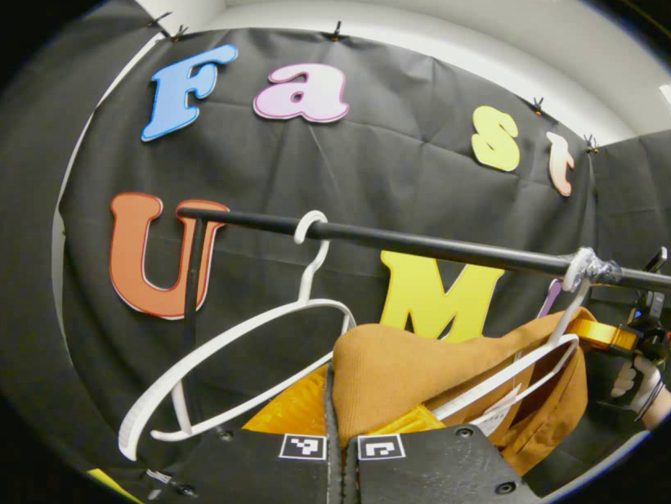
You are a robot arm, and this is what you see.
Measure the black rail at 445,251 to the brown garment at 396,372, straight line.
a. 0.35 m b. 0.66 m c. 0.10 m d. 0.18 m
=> c
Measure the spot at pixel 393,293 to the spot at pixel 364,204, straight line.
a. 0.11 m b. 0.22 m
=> b
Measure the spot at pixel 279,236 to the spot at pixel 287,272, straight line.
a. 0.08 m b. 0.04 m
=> a
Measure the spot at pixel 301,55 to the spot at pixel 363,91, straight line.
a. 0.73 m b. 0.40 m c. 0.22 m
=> c
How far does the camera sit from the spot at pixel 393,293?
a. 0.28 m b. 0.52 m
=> b
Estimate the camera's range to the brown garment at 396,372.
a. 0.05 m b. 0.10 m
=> b
